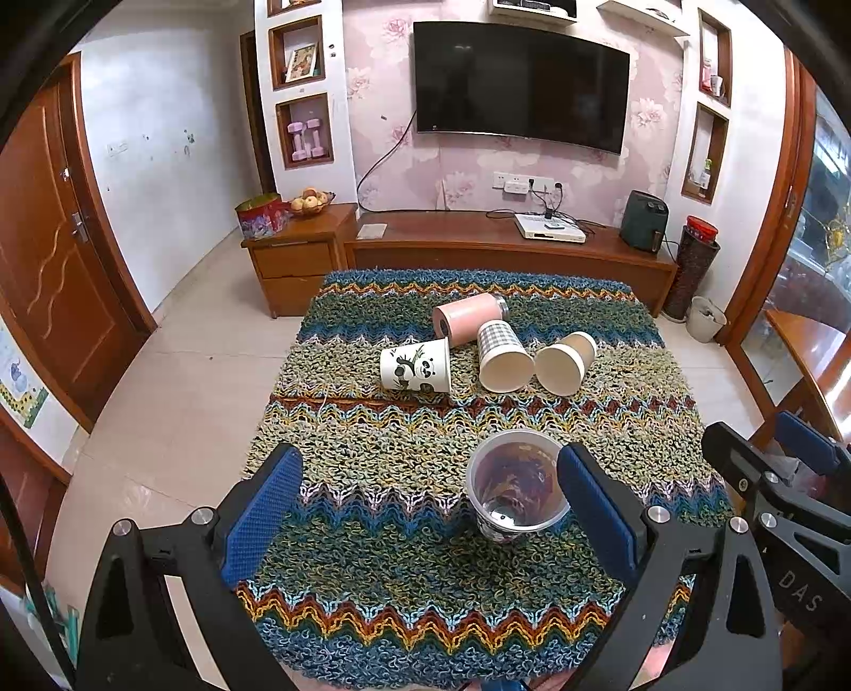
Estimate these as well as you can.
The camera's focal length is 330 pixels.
Query: If the brown-sleeved paper cup at (566, 361) stays put, which way does the zigzag-patterned knitted cloth at (405, 563) go to reach it, right or left?
Result: right
Query: The zigzag-patterned knitted cloth at (405, 563) is the goal: which vertical direction on screen gets the checked paper cup at (503, 356) there?
Result: down
Query: At a 3 centimeters opening, is the panda-print paper cup at (415, 367) too wide for the gripper fingers? True or false?
Result: true
Query: Given that the panda-print paper cup at (415, 367) won't move, must the brown-sleeved paper cup at (566, 361) go left or right to reach it?
Result: left
Query: Using the pink tumbler at (469, 315) as the baseline, is the zigzag-patterned knitted cloth at (405, 563) farther from the camera or closer to it?
Result: closer
Query: Direction in the image for moving the zigzag-patterned knitted cloth at (405, 563) to the pink tumbler at (469, 315)? Answer up or down.
Result: up
Query: Measured from the camera's view, what's the offset of the pink tumbler at (469, 315) from the brown-sleeved paper cup at (566, 361) in left/right, up/down and forward/back? In centimeters, please.
Result: 11.8 centimeters left, 6.5 centimeters up, 7.4 centimeters forward
